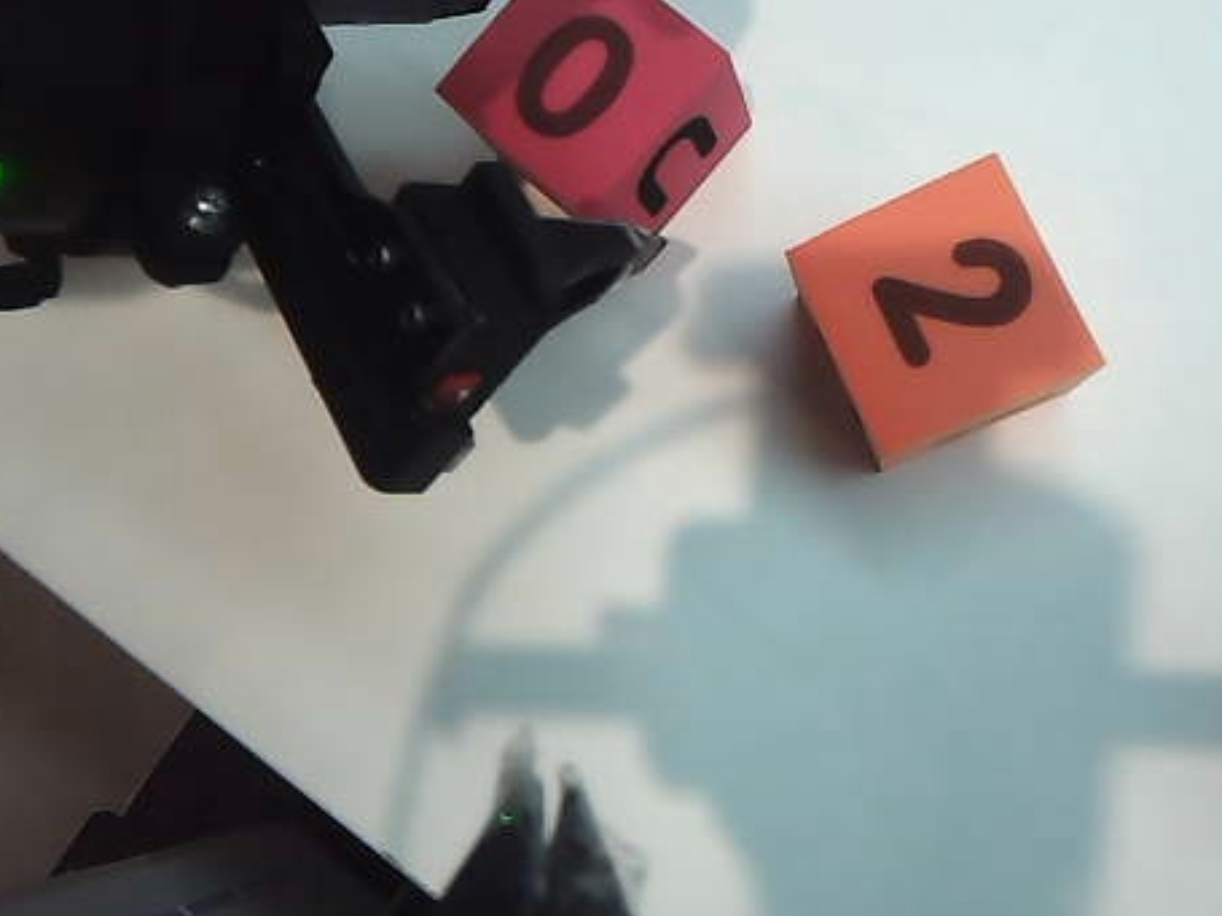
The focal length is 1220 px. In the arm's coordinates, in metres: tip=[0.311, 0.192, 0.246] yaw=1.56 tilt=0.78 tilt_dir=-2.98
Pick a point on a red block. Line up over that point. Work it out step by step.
Red block: at (594, 108)
Spot straight below the gripper: (776, 673)
Error right in the image ≈ -0.037 m
Error up in the image ≈ 0.129 m
Image right, in the arm's axes = (cos(yaw), sin(yaw)) = (cos(1.56), sin(1.56)) = (0.011, 1.000)
Image up, in the arm's axes = (-sin(yaw), cos(yaw)) = (-1.000, 0.011)
Move = error right · image right + error up · image up = -0.037 · (0.011, 1.000) + 0.129 · (-1.000, 0.011) = (-0.129, -0.036) m
Target = tip + move = (0.311, 0.192) + (-0.129, -0.036) = (0.182, 0.156) m
Distance to move = √((-0.129)² + (-0.036)²) = 0.134 m
Lined up to begin with (within 0.02 m)? 0.134 ≥ 0.02, so no
